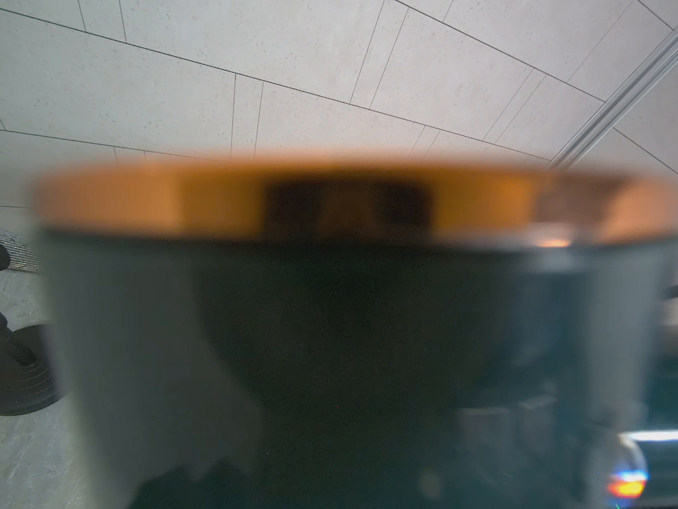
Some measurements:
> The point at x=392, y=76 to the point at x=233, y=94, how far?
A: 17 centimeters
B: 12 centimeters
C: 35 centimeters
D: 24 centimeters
D
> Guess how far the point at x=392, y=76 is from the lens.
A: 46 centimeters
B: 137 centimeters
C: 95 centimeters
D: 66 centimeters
A
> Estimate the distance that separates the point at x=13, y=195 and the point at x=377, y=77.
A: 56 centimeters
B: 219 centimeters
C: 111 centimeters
A
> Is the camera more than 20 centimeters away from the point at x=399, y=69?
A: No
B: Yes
B
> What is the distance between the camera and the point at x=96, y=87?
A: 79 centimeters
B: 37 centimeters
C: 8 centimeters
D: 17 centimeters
B
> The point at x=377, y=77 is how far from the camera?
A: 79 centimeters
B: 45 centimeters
B
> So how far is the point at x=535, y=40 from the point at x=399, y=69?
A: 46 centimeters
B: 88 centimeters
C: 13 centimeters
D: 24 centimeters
D
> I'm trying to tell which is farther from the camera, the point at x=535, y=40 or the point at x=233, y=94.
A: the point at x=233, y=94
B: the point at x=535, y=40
B
